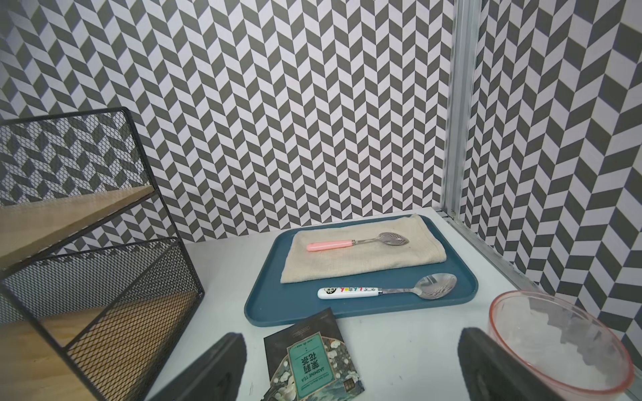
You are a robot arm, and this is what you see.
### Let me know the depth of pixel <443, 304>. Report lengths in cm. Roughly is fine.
From where the picture was taken, pixel <443, 304> is about 28 centimetres away.

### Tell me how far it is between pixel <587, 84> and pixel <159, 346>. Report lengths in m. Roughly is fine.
From pixel <587, 84> to pixel <159, 346> it is 0.57 metres.

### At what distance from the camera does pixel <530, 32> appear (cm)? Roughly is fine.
The estimated depth of pixel <530, 32> from the camera is 32 centimetres.

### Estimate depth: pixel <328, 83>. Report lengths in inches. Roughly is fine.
Pixel <328, 83> is at a depth of 18 inches.

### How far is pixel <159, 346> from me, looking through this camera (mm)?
Looking through the camera, pixel <159, 346> is about 263 millimetres away.

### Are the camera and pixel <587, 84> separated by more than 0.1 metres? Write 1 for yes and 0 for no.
1

